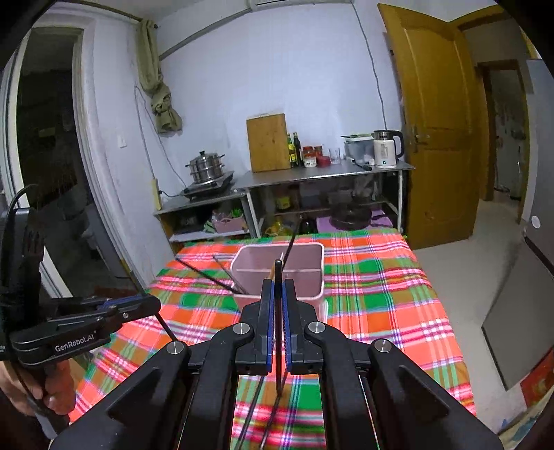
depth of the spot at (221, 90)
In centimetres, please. 139.0 cm
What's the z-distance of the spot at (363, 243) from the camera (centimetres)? 55.7 cm
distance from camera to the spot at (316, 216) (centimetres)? 165.0 cm
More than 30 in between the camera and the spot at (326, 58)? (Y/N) Y
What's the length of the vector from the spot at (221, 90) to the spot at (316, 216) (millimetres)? 1289 mm
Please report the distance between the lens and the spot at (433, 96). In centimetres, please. 91.5 cm
